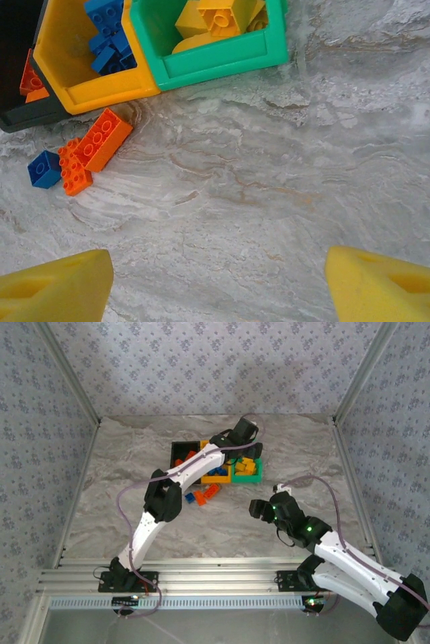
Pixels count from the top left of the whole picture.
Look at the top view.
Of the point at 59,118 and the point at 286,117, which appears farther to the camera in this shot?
the point at 59,118

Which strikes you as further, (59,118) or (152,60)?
(59,118)

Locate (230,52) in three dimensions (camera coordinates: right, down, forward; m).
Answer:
(0.012, -0.090, 0.216)

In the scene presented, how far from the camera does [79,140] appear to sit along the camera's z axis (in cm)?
31.0

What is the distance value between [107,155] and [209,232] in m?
0.142

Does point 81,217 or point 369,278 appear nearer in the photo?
point 369,278

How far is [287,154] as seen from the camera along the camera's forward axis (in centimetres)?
21.4

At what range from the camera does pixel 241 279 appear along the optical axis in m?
0.200

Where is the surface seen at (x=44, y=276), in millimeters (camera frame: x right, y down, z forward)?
(-47, 32, 71)

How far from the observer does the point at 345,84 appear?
212 millimetres

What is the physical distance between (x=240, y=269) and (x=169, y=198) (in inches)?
3.62

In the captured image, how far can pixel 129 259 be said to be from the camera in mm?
244

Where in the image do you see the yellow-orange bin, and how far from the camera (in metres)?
(101, 94), 0.270 metres

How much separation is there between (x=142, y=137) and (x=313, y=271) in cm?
20.6

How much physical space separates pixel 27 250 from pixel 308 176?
32.0cm

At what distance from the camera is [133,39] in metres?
0.229

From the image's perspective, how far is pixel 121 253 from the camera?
0.249 meters

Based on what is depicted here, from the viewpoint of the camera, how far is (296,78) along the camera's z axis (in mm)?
230

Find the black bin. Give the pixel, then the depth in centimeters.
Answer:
[27, 117], 32.0 centimeters
